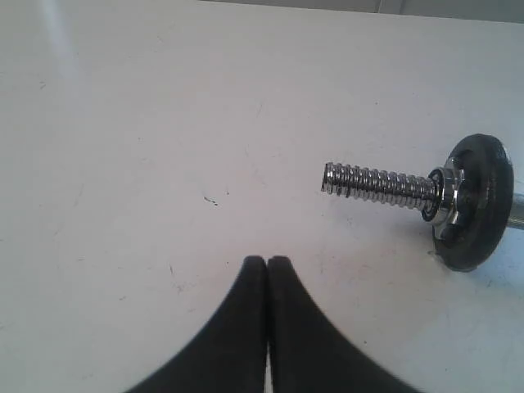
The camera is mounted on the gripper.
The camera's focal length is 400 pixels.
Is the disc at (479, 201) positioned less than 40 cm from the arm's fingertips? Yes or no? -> Yes
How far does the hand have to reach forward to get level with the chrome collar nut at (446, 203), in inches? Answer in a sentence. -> Only counting the approach direction, the chrome collar nut at (446, 203) is forward of the fingertip plane by 4.6 in.
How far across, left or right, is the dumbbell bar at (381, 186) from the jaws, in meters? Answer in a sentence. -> The TCP must translate sideways to align with the dumbbell bar at (381, 186), by 0.072 m right.
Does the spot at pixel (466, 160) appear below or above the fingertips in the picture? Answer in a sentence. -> In the picture, the spot at pixel (466, 160) is above the fingertips.
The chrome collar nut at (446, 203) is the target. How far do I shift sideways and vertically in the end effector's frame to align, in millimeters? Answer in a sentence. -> In the end effector's frame, pointing the fingers straight at the chrome collar nut at (446, 203) calls for a shift of 108 mm right and 26 mm down.
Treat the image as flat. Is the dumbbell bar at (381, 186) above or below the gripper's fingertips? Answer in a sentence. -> The dumbbell bar at (381, 186) appears above the gripper's fingertips in the image.
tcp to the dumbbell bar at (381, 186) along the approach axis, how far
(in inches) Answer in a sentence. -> Counting only the direction the gripper points, the dumbbell bar at (381, 186) is ahead of the jaw tips by 5.1 in.
